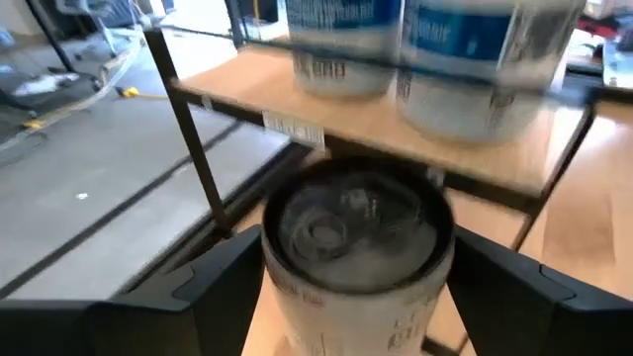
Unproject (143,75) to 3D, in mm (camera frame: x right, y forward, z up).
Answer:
(-1430, 2589, 863)

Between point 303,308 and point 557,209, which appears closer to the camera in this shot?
point 303,308

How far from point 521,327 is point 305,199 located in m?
0.062

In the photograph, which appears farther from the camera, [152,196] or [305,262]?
[152,196]

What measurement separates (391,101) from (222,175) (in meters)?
1.587

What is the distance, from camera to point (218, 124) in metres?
2.066

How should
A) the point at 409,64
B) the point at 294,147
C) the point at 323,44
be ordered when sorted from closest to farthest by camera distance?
the point at 409,64
the point at 323,44
the point at 294,147

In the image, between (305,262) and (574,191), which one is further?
(574,191)

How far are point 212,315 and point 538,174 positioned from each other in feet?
0.391

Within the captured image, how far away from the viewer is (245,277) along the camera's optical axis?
0.281ft

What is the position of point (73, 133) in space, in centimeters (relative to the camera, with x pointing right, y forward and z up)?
(-153.7, 198.1, 29.8)

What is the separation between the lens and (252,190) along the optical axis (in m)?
0.326

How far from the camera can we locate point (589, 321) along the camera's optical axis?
52mm

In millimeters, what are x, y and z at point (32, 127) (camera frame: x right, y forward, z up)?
(-1874, 2067, 356)

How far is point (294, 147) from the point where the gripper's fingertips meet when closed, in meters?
0.268

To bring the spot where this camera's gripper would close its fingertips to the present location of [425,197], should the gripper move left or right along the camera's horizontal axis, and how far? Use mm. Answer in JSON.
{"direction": "right", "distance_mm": 22}

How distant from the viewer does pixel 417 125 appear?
0.138 metres

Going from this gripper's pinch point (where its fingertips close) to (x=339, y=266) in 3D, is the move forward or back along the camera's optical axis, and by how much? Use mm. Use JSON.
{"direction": "back", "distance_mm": 26}

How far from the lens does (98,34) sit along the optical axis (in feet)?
10.183

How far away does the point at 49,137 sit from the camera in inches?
77.52

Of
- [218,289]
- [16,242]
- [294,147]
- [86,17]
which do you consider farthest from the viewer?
[86,17]

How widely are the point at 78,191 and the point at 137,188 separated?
301 mm

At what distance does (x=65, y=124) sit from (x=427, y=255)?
104.81 inches

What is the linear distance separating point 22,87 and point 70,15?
0.895 metres

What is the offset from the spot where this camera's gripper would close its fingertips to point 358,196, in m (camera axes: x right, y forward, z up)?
(0.002, -0.012, 0.015)

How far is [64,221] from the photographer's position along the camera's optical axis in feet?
4.607

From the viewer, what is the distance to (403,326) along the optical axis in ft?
0.288
